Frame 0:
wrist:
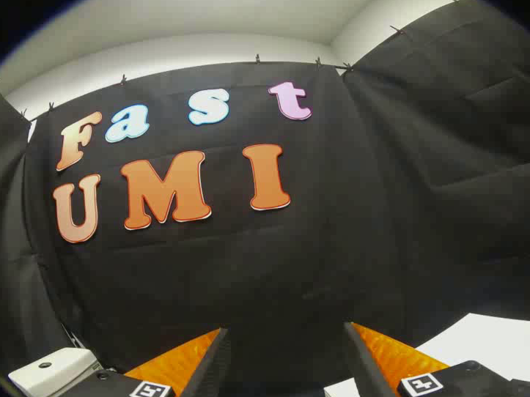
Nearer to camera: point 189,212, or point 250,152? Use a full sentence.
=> Comparing point 189,212 with point 250,152, the nearer to the camera is point 189,212.
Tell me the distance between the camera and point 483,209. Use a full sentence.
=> In camera coordinates, point 483,209 has a depth of 633 mm.
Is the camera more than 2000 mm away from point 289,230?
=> no
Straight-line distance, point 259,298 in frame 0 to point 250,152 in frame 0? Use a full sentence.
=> The Euclidean distance from point 259,298 in frame 0 to point 250,152 in frame 0 measures 751 mm.
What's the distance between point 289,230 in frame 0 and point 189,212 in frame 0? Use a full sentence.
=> Measured point to point, point 289,230 in frame 0 and point 189,212 in frame 0 are 433 mm apart.
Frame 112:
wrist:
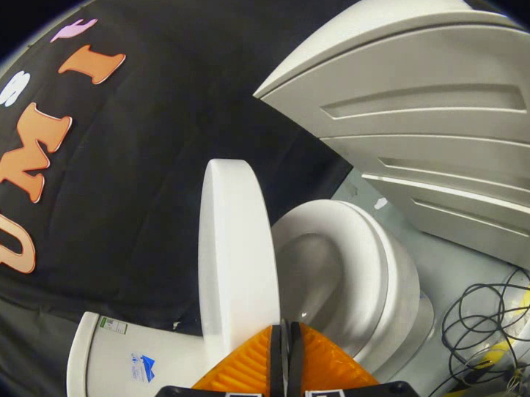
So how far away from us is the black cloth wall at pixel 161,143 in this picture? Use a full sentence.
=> In camera coordinates, the black cloth wall at pixel 161,143 has a depth of 804 mm.
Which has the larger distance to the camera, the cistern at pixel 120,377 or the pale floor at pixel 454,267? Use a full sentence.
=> When the cistern at pixel 120,377 and the pale floor at pixel 454,267 are compared by camera distance, the farther is the pale floor.
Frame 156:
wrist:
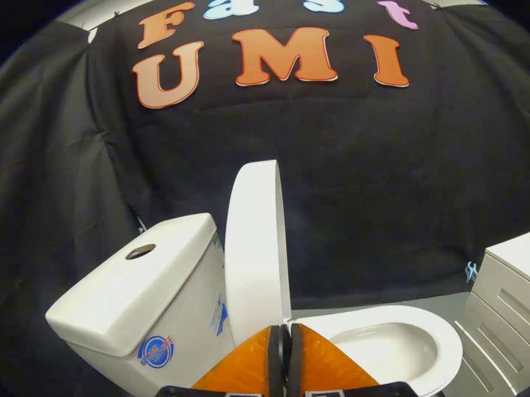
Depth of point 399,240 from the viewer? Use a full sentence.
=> Point 399,240 lies at roughly 969 mm from the camera.
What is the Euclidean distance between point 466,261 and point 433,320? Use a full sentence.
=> From point 466,261 to point 433,320 it is 911 mm.
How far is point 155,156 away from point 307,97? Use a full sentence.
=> The real-world distance between point 155,156 and point 307,97 is approximately 678 mm.
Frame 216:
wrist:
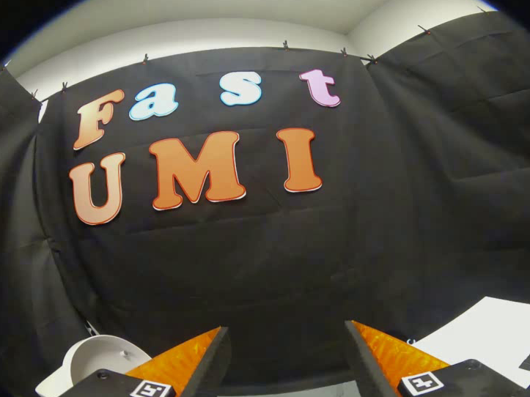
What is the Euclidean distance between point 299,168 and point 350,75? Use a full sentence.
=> Point 299,168 and point 350,75 sit about 906 mm from each other.
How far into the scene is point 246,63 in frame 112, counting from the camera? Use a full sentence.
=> The distance from the camera to point 246,63 in frame 112 is 815 mm.
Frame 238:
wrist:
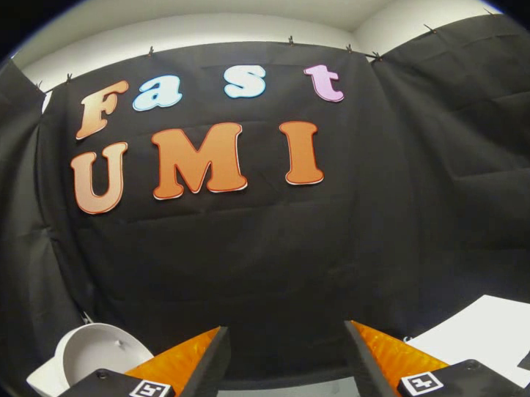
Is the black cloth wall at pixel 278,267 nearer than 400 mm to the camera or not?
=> no
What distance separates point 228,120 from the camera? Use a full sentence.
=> Seen from the camera, point 228,120 lies at a depth of 1044 mm.
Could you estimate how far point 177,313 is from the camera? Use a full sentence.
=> In camera coordinates, point 177,313 has a depth of 894 mm.
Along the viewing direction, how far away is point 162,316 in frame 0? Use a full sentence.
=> The estimated depth of point 162,316 in frame 0 from the camera is 841 mm.
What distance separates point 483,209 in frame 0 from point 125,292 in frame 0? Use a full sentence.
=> The straight-line distance between point 483,209 in frame 0 and point 125,292 in frame 0 is 1521 mm.
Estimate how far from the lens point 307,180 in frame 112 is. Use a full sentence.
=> Along the camera's viewing axis, point 307,180 in frame 112 is 1069 mm out.
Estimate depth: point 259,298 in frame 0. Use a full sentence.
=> The camera's distance to point 259,298 in frame 0 comes out to 909 mm.
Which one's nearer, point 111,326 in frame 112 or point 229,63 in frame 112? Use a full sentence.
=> In the depth comparison of point 111,326 in frame 112 and point 229,63 in frame 112, the closer one is point 111,326 in frame 112.
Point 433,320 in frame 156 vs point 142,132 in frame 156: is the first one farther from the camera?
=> no
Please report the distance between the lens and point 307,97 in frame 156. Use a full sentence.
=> In camera coordinates, point 307,97 in frame 156 has a depth of 844 mm.
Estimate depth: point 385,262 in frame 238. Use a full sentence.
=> The camera sees point 385,262 in frame 238 at a depth of 1003 mm.
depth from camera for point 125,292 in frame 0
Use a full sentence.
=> The camera sees point 125,292 in frame 0 at a depth of 845 mm.
